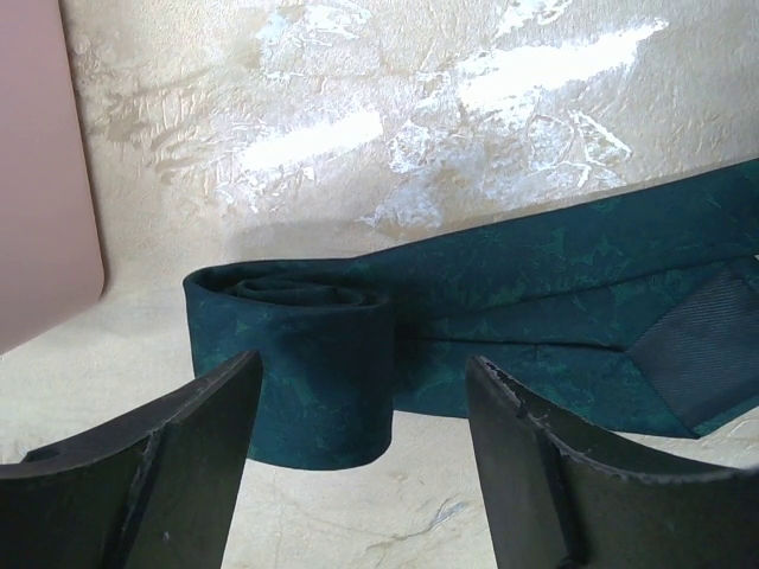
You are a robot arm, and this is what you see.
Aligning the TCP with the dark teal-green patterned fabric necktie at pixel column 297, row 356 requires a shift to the left.
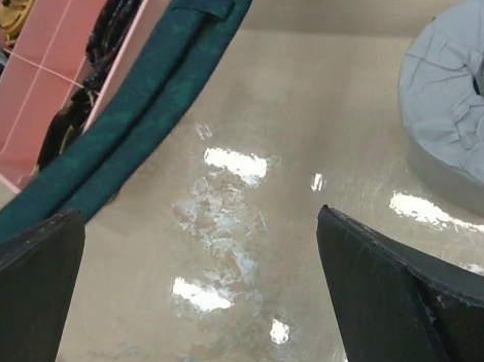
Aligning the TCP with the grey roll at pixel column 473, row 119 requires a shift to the right.
